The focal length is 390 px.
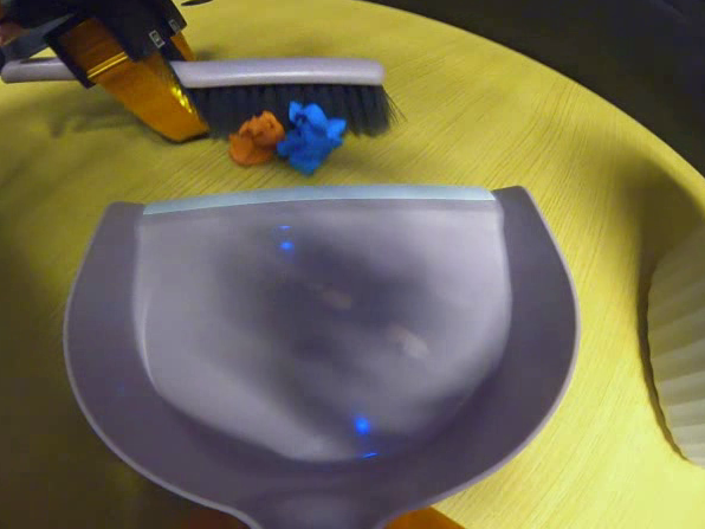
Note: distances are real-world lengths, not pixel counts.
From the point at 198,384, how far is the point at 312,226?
9.7cm

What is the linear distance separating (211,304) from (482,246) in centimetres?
13.3

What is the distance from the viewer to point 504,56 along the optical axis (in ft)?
1.216

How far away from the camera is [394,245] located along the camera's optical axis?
0.578ft

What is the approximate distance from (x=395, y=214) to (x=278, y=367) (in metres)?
0.096

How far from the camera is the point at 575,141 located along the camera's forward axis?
0.290 metres

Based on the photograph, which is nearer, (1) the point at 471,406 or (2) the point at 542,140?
(1) the point at 471,406

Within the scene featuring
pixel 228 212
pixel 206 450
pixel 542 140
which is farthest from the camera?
pixel 542 140

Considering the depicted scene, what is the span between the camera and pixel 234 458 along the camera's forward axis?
0.128 m

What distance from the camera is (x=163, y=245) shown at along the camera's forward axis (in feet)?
0.564

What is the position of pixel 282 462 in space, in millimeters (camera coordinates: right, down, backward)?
(-27, 90, -132)

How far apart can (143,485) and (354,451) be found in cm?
11.1

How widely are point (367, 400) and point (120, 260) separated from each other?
0.138 m

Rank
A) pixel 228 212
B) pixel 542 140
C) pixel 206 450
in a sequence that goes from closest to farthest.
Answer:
pixel 206 450
pixel 228 212
pixel 542 140

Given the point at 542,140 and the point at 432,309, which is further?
the point at 542,140

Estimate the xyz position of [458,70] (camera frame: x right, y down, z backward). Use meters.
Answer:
(0.110, -0.227, -0.329)

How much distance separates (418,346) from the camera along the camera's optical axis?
162 mm

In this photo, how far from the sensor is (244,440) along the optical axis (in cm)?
13.7

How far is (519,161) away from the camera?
0.855 feet

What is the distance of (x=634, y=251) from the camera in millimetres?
233

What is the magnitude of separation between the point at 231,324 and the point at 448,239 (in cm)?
11.1

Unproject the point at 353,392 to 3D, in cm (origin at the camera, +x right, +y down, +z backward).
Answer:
(0.1, 6.1, -15.2)
